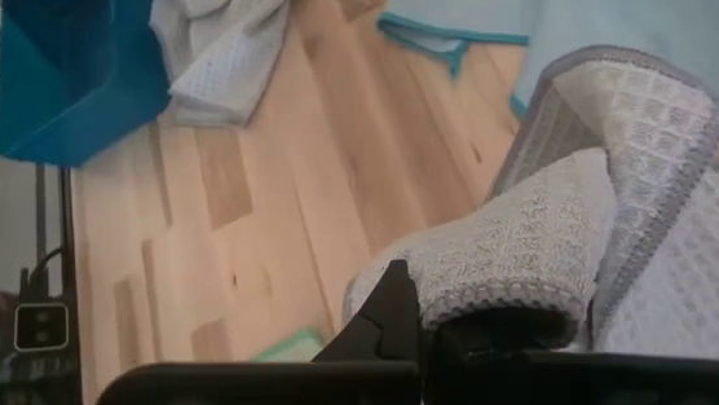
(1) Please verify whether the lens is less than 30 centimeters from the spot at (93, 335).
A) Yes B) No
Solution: B
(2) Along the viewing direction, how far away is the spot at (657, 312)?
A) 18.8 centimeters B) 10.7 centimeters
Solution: A
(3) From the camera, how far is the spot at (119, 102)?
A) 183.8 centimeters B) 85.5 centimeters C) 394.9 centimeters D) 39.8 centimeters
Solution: D
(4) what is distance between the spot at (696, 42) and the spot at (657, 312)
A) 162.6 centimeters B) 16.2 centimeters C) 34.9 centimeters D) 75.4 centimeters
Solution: B
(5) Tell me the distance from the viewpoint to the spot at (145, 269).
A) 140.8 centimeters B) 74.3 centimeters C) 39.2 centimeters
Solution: C
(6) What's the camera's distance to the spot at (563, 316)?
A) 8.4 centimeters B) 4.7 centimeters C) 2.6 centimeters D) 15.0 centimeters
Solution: A
